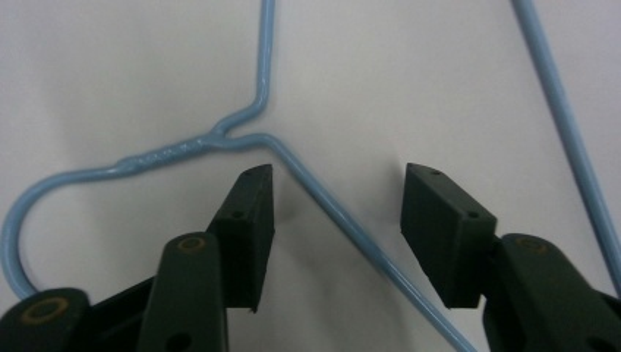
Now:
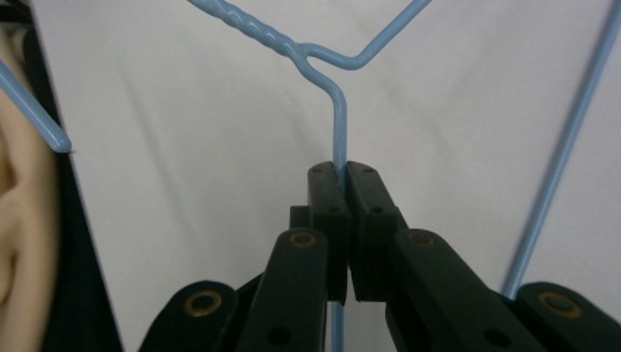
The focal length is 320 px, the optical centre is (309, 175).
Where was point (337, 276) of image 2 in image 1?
on the gripper
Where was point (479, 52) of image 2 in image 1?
[406, 40]
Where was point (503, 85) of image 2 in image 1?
[425, 92]
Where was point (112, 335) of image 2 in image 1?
out of view
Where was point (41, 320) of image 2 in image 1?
out of view
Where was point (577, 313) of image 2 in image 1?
on the gripper
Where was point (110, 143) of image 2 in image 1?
out of view
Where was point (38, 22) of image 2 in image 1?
out of view
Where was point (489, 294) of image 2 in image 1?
on the gripper
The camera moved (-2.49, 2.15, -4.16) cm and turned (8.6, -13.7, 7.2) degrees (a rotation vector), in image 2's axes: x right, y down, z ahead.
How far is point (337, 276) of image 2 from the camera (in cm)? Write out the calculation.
In image 1: it moves with the camera, so can't triangulate
Estimated depth ~ 7.9 cm
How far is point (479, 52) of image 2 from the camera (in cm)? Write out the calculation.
In image 1: (406, 40)
Lens distortion: small
Without the rotation = (406, 40) rotated by (-8.6, 13.7, -7.2) degrees = (473, 67)
Disparity in y = 67 - 52 = 15 px
Pixels from centre = 67 - 175 = -108 px
Depth = (focal length * move down - pixels from centre * move ahead) / disparity = (320 * 2.15 - (-108) * (-4.16)) / 15 = (688 - 449.28) / 15 = 238.72 / 15 = 15.9 cm
